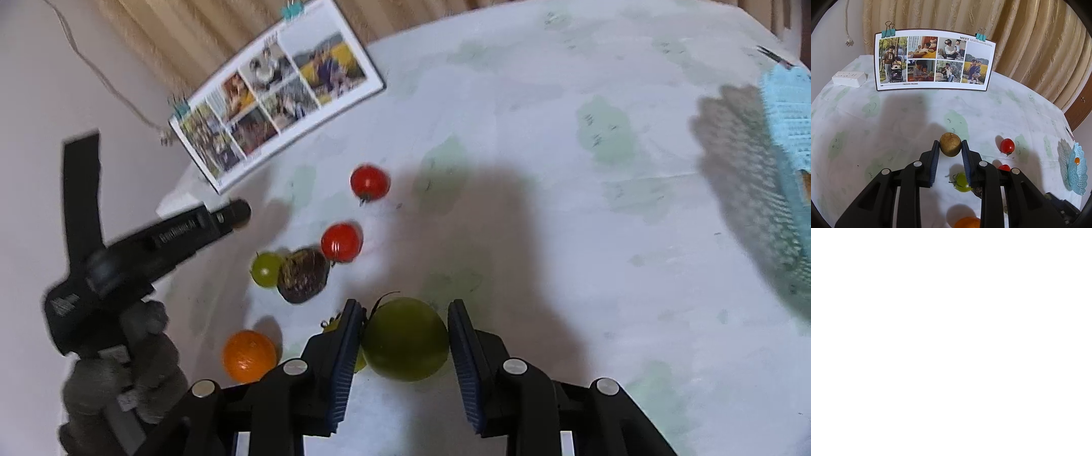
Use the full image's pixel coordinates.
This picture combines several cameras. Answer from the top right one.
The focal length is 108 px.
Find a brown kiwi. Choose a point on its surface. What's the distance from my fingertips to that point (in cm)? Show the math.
Where the fingertips would meet: at (950, 143), depth ≈ 13.1 cm
Brown kiwi: at (950, 144), depth ≈ 12.2 cm
Ahead = object depth − fingertip depth = 12.2 − 13.1 = -0.9 cm
Right of the fingertips ≈ 0.0 cm
Down from the fingertips ≈ -0.1 cm
Straight-line distance = √(ahead² + right² + down²) = √((-0.9)² + 0.0² + (-0.1)²) = 0.9 cm
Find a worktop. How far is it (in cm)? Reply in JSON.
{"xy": [916, 114], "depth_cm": 20.0}
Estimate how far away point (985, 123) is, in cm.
21.6
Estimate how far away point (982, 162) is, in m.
0.080
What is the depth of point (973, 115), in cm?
22.4
